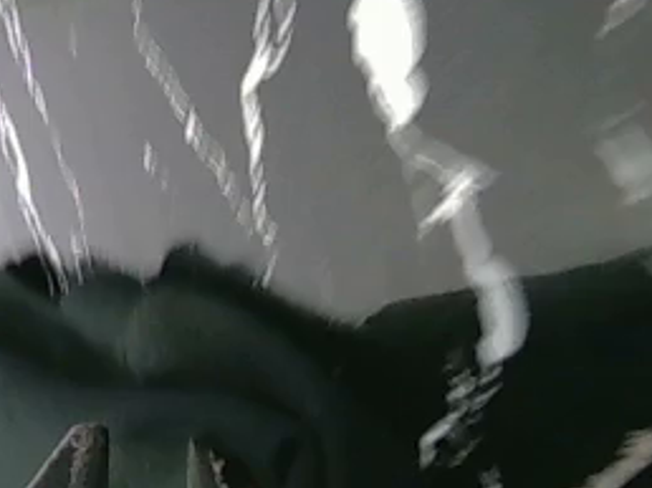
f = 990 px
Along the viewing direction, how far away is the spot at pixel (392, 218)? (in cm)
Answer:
10.4 centimetres
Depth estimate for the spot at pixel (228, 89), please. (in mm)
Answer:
126 millimetres
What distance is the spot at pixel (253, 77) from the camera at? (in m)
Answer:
0.120 metres
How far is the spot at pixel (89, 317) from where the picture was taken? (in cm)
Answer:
20.2 centimetres
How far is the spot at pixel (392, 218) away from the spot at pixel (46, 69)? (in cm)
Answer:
11.6 centimetres
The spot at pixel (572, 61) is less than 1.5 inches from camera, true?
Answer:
No
